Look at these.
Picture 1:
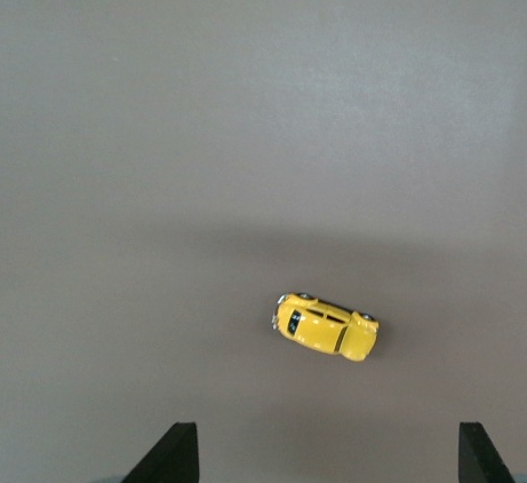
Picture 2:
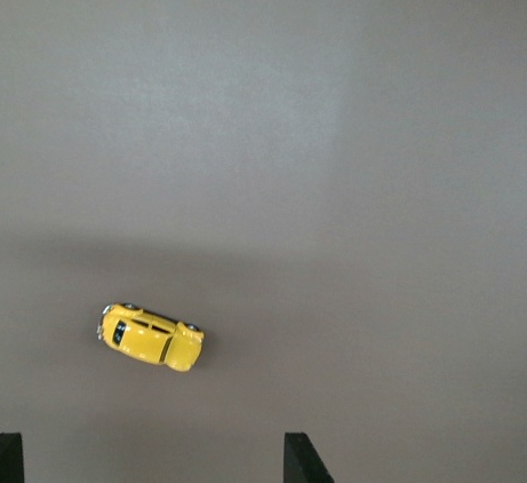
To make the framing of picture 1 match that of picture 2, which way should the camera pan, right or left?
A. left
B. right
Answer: B
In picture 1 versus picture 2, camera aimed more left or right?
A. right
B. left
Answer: B
